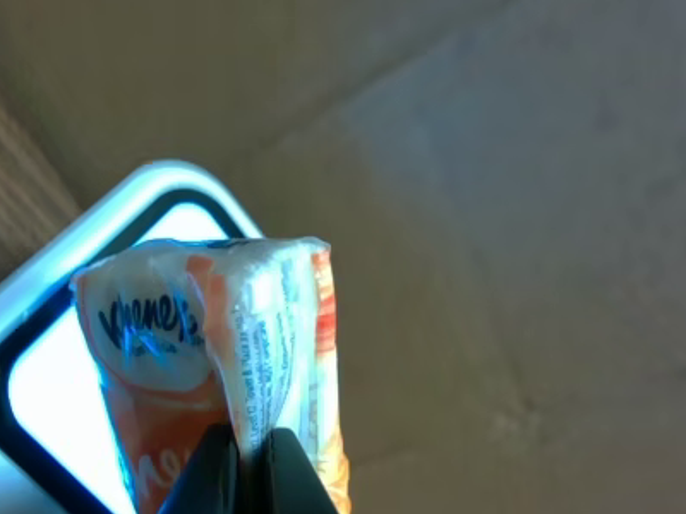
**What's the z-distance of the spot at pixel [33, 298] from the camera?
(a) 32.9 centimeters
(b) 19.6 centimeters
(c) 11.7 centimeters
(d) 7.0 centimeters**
(c)

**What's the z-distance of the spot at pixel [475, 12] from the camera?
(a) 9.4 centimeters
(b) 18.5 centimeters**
(b)

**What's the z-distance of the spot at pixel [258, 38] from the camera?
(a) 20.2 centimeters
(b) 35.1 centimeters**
(a)

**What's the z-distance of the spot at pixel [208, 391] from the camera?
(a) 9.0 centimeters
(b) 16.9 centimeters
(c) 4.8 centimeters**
(a)

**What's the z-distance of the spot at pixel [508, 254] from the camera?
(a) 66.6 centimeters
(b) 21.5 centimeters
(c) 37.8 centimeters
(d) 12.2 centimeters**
(b)

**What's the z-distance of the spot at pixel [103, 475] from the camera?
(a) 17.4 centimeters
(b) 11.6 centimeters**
(b)

